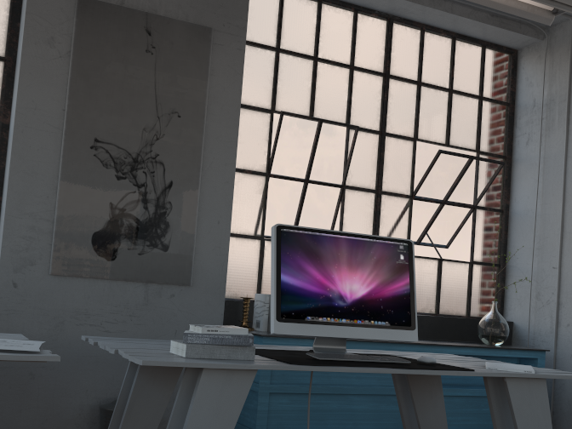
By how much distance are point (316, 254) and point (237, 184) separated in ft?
6.64

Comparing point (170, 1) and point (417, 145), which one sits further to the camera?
point (417, 145)

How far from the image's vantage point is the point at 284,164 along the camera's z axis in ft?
17.6

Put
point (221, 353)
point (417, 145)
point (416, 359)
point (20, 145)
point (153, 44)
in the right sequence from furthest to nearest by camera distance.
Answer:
point (417, 145) → point (153, 44) → point (20, 145) → point (416, 359) → point (221, 353)

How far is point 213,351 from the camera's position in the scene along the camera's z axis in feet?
8.99

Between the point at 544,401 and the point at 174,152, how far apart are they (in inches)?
103

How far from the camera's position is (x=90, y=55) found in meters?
4.52

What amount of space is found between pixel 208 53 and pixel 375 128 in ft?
5.01

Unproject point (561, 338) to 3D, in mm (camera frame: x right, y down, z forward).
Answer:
(2040, 917, 5525)

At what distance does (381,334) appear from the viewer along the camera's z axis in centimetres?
333

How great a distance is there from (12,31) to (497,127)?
12.4 feet

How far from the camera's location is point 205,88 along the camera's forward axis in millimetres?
4811

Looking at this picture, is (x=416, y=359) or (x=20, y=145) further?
(x=20, y=145)

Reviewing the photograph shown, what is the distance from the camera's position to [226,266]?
481cm

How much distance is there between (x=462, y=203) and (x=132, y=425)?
361 centimetres

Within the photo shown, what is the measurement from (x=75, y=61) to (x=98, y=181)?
0.71 m

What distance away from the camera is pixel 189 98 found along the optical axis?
4763mm

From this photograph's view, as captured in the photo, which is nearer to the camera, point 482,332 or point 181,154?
point 181,154

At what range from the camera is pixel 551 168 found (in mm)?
5839

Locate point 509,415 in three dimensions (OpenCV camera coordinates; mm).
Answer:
(1016, 915, 3380)

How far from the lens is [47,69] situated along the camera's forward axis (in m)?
4.42

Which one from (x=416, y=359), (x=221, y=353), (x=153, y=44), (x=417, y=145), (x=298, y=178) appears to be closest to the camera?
(x=221, y=353)

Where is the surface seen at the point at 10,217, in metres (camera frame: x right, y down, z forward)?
(-1.55, 0.02, 4.27)
